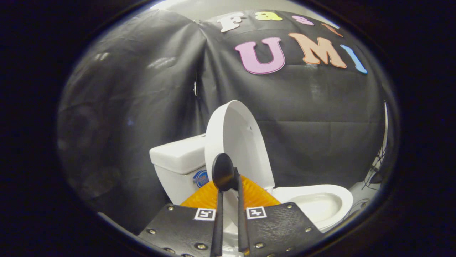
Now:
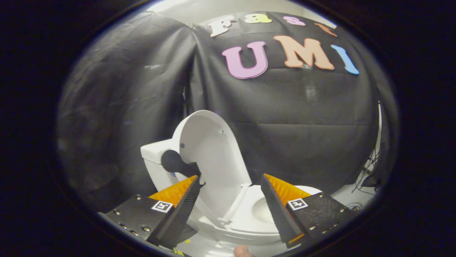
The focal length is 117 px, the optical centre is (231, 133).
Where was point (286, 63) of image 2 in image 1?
[304, 59]
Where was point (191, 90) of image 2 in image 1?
[203, 85]
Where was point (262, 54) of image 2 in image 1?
[279, 50]
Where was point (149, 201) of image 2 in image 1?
on the gripper
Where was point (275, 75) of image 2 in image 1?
[292, 72]
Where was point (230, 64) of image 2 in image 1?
[245, 59]
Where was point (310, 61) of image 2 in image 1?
[325, 59]
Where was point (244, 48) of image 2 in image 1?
[258, 43]
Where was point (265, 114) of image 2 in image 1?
[285, 111]
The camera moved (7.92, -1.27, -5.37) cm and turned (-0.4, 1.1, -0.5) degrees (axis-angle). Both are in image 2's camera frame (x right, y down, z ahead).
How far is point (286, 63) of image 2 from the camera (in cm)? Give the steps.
Same point in image 1: (304, 59)
Lens distortion: too large to triangulate
Depth ≈ 47.2 cm
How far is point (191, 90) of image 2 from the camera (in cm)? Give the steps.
Same point in image 1: (203, 85)
Lens distortion: too large to triangulate
Depth ≈ 65.5 cm
